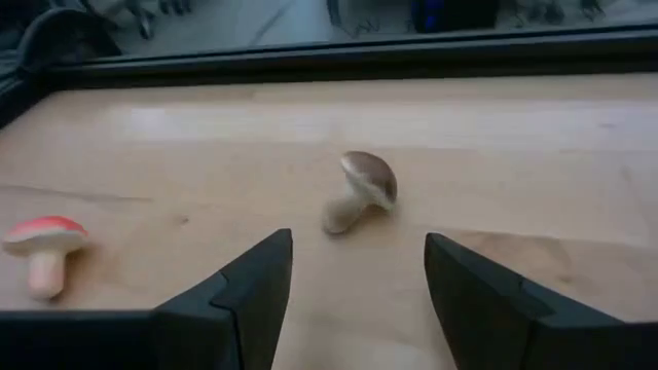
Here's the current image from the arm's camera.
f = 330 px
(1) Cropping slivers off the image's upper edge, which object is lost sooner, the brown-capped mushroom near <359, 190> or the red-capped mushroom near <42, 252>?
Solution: the brown-capped mushroom
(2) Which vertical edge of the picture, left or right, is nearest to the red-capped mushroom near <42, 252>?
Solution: left
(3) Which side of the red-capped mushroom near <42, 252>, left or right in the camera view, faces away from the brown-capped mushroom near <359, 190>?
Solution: left
